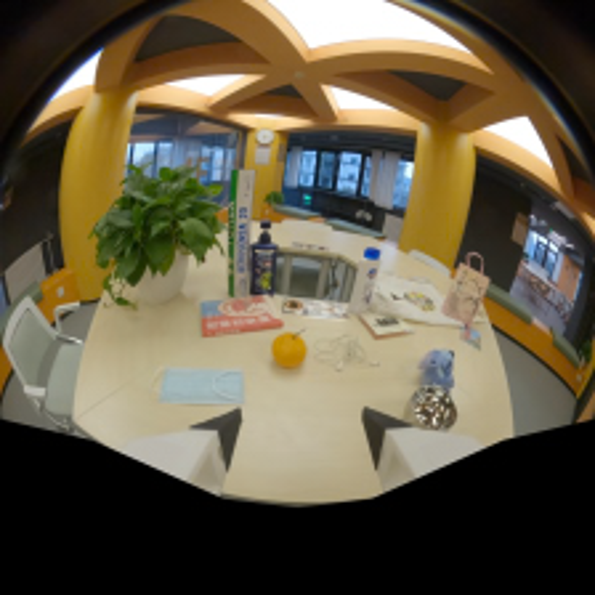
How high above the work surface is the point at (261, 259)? Approx. 13.0 centimeters
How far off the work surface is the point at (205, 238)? Approx. 22.7 centimeters
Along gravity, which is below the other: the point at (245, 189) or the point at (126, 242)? The point at (126, 242)
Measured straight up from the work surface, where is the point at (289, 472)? Approx. 0.0 centimeters
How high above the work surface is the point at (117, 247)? Approx. 22.2 centimeters
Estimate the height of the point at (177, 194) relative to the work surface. Approx. 32.5 centimeters
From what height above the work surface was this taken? Approx. 36.7 centimeters
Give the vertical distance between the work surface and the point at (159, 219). Approx. 27.3 centimeters
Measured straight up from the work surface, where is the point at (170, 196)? Approx. 32.2 centimeters
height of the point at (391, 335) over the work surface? Approx. 0.0 centimeters
